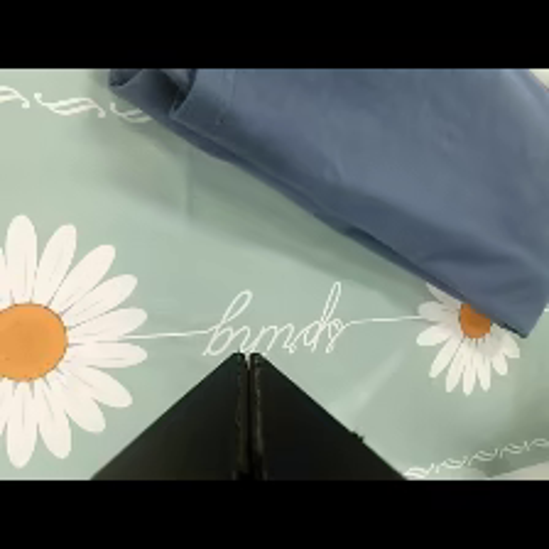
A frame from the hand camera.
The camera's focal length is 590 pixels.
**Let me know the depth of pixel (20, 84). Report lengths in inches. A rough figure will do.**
11

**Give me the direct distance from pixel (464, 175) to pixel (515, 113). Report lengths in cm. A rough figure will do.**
7

